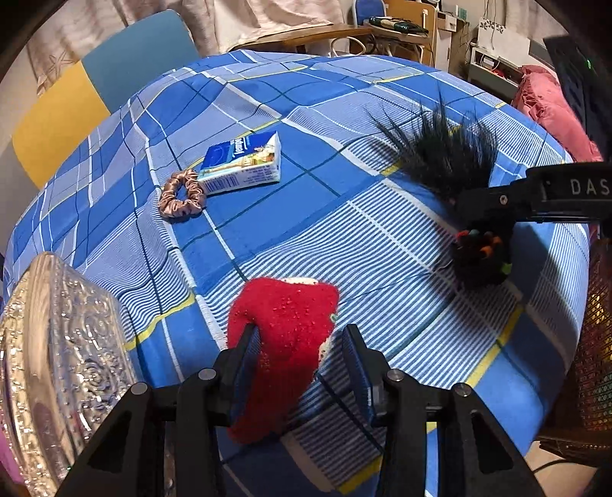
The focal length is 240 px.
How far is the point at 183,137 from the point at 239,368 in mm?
338

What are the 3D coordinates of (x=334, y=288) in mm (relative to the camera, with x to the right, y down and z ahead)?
(19, 12, 133)

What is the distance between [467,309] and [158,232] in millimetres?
258

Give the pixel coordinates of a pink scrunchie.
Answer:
[182,195]

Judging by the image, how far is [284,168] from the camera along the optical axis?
205 millimetres

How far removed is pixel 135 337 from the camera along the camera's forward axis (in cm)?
14.7

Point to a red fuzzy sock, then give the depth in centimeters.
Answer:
(283, 333), 11.1 centimeters

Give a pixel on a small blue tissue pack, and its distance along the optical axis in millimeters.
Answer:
(243,164), 181 millimeters

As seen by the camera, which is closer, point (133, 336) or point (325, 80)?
point (133, 336)

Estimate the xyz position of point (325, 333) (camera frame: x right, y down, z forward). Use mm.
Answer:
(13, 34, 116)

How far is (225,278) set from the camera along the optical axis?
0.522 feet

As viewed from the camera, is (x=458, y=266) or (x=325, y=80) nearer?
(x=458, y=266)

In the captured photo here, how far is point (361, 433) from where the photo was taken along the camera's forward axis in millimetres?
99

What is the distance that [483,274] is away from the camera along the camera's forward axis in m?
0.107

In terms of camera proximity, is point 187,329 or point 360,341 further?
point 187,329

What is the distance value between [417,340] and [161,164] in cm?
33.8

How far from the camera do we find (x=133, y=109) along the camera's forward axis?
360mm

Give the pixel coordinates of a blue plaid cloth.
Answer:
(344,214)

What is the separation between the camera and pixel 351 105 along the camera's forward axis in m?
0.244

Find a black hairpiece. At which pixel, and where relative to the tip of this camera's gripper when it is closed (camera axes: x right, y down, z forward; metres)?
(444, 157), offset (0.113, -0.121, 0.015)

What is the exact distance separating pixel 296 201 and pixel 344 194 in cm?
3.9

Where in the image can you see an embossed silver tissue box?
(57, 359)

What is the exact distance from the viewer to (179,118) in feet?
1.034
